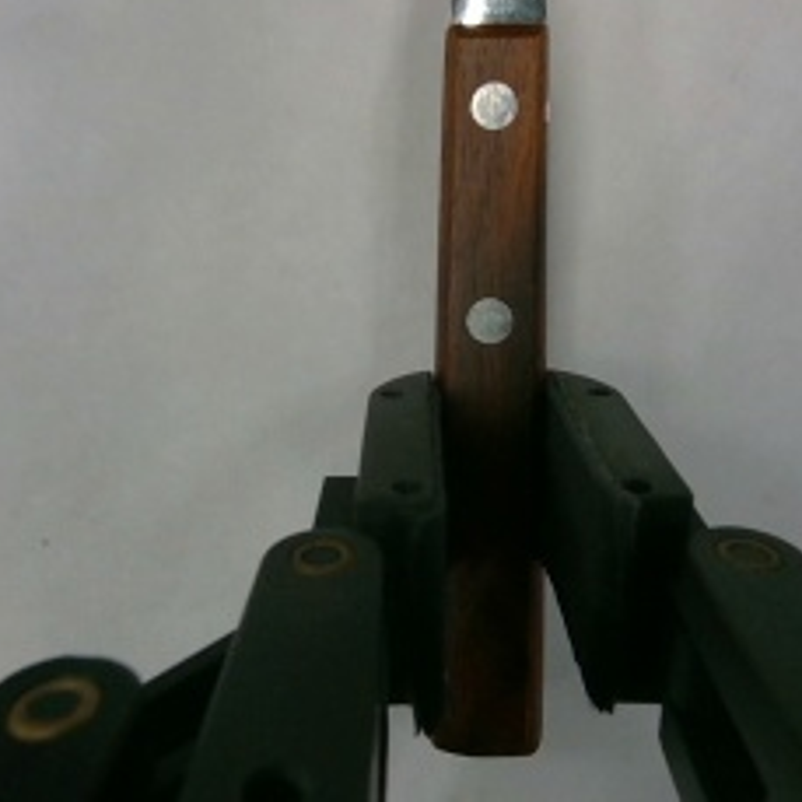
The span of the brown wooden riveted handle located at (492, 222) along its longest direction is 8.8 cm.
